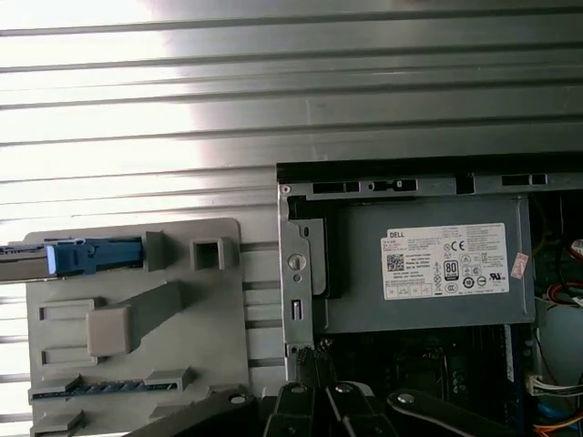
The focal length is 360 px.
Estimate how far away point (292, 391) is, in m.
0.110
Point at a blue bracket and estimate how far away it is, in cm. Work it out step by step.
Location: (82, 255)
Endpoints: (93, 239), (95, 272)
Size in the image = √((95 − 93)² + (272 − 239)²) = 33 px
Real size ≈ 2.3 cm
Depth = focal length × real size / size in the image = 360 × 2.3 / 33 = 25.1 cm
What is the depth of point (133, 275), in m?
0.360
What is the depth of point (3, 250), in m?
0.217
